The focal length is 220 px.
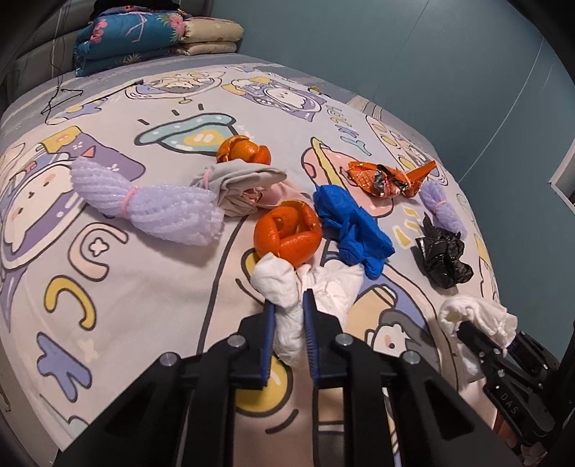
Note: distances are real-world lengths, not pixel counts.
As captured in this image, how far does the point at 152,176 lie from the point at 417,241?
1.034 ft

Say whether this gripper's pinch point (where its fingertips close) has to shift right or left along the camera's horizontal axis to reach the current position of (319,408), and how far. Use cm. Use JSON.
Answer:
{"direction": "right", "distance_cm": 2.0}

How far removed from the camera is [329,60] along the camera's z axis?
1157 millimetres

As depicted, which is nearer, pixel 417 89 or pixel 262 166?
pixel 262 166

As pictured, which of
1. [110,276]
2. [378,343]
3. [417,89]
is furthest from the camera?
[417,89]

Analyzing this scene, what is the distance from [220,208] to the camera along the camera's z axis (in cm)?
17.8

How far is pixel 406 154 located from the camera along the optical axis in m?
0.457

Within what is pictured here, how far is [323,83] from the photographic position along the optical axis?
1.117m

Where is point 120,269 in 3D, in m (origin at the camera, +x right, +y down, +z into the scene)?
(-0.119, 0.018, 0.123)

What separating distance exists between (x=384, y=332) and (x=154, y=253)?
0.194 m

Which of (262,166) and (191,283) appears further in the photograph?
(262,166)

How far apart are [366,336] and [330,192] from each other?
135mm

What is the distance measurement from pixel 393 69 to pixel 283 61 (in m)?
0.833

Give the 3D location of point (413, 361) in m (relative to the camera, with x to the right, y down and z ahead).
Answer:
(0.044, 0.042, 0.061)

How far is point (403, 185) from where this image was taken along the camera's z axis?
28.8cm

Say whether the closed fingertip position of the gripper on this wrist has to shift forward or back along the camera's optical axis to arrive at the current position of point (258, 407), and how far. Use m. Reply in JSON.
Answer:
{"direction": "back", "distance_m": 0.029}

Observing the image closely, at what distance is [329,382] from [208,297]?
102 mm

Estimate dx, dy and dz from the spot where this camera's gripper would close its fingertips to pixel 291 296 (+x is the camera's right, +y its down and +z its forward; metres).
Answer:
(0.002, -0.007, -0.015)

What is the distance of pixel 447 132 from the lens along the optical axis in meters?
1.090

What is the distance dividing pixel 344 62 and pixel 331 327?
5.616 feet

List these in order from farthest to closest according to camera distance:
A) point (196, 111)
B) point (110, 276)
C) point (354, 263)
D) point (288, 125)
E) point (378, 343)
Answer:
point (288, 125) > point (196, 111) > point (354, 263) > point (378, 343) > point (110, 276)

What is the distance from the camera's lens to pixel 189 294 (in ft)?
0.443

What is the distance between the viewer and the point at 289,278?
118mm

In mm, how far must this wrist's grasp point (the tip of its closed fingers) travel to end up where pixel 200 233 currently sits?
71

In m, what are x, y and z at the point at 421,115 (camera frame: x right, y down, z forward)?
(0.918, -0.889, 1.126)

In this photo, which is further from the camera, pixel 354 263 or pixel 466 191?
pixel 466 191

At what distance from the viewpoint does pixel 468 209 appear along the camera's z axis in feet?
1.342
